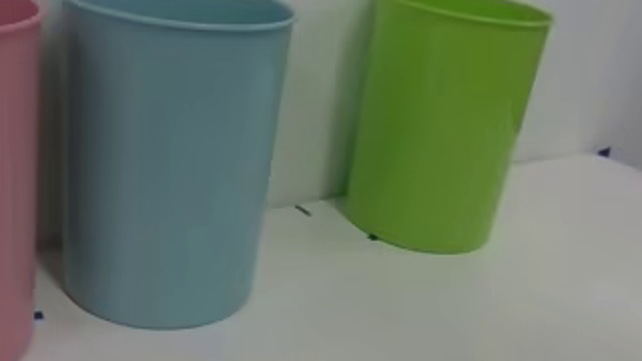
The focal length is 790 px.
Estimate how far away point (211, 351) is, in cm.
55.5
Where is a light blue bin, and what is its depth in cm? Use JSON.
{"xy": [171, 119], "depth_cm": 50.0}
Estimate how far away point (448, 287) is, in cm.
68.8
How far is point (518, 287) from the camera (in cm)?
70.6
